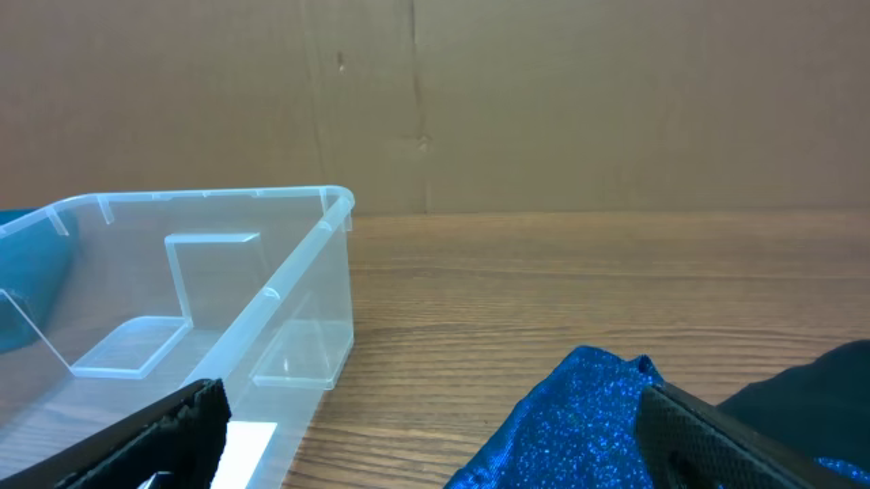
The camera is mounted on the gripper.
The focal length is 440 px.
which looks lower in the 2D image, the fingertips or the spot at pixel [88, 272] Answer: the fingertips
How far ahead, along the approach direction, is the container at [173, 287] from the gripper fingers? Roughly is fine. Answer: 11 in
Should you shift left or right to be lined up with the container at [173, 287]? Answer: left
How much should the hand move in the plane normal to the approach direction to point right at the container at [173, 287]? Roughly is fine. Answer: 10 in to the left, 5 in down
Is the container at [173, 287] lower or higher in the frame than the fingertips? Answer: higher
